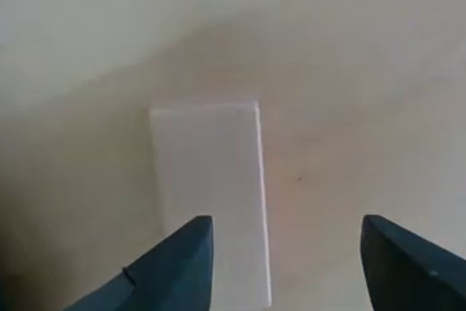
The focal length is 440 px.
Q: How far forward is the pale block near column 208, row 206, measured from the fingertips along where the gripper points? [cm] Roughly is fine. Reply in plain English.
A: For the fingertips to be even with the pale block near column 208, row 206, the arm must advance 4 cm.
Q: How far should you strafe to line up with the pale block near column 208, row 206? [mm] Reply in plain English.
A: For the fingers to line up with the pale block near column 208, row 206, the hand should shift 21 mm to the left.
